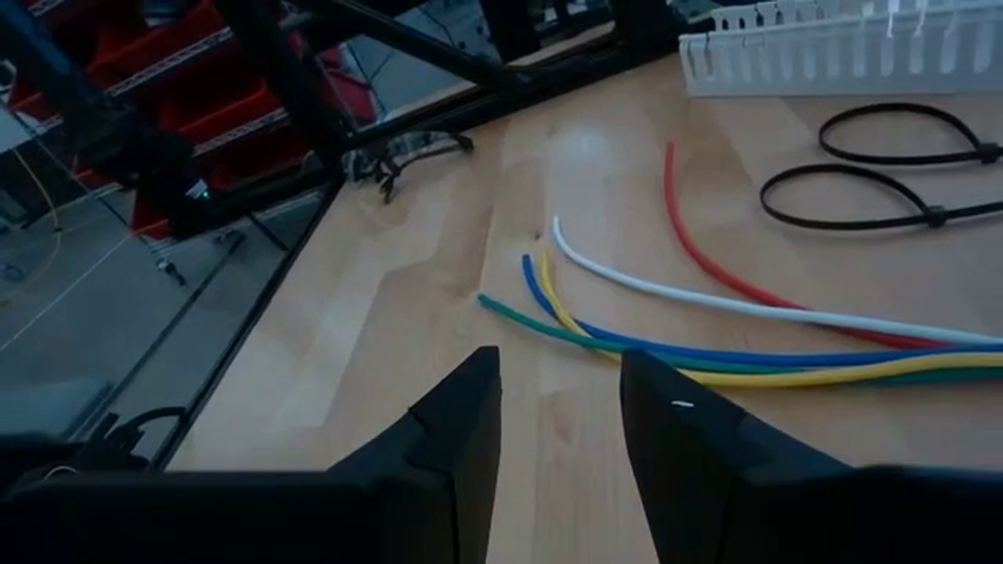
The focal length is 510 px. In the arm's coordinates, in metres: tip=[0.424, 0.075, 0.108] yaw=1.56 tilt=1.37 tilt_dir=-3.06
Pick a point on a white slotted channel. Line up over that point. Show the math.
White slotted channel: pixel (829, 57)
Going straight down, the gripper lands: below the picture
Error right in the picture ≈ 0.184 m
Error up in the picture ≈ 0.260 m
Picture right, in the arm's axes = (cos(yaw), sin(yaw)) = (cos(1.56), sin(1.56)) = (0.011, 1.000)
Picture up, in the arm's axes = (-sin(yaw), cos(yaw)) = (-1.000, 0.011)
Move = error right × picture right + error up × picture up = 0.184 × (0.011, 1.000) + 0.260 × (-1.000, 0.011) = (-0.258, 0.187) m
New position = tip + move = (0.424, 0.075) + (-0.258, 0.187) = (0.166, 0.262) m
Length of the move = √((-0.258)² + 0.187²) = 0.319 m
Already lined up (within 0.02 m)? 0.319 ≥ 0.02, so no
